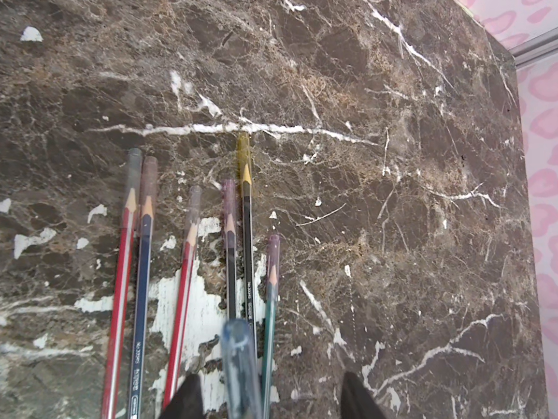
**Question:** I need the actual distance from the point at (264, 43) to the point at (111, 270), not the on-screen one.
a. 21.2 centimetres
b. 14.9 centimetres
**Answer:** a. 21.2 centimetres

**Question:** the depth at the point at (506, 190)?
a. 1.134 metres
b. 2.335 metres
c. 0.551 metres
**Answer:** c. 0.551 metres

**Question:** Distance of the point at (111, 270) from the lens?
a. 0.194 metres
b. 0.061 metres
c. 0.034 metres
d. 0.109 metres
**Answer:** a. 0.194 metres

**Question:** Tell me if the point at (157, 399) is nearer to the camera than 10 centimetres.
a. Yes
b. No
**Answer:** b. No

